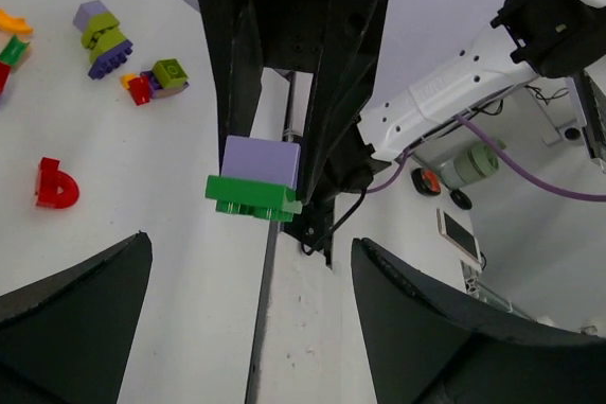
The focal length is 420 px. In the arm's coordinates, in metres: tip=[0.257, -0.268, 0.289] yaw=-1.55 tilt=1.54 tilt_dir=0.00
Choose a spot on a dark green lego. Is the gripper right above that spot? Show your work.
Dark green lego: pixel (268, 202)
Spot straight below the gripper: (50, 382)
Gap right in the picture ≈ 0.005 m
Gap up in the picture ≈ 0.019 m
Picture right, in the arm's axes = (cos(yaw), sin(yaw)) = (cos(-1.55), sin(-1.55)) = (0.021, -1.000)
Picture up, in the arm's axes = (-sin(yaw), cos(yaw)) = (1.000, 0.021)
Move = gap right × picture right + gap up × picture up = 0.005 × (0.021, -1.000) + 0.019 × (1.000, 0.021) = (0.019, -0.005) m
New position = tip + move = (0.257, -0.268) + (0.019, -0.005) = (0.276, -0.273) m
Length of the move = √(0.019² + (-0.005)²) = 0.01965 m
Lined up (within 0.02 m)? 0.01965 < 0.02, so yes
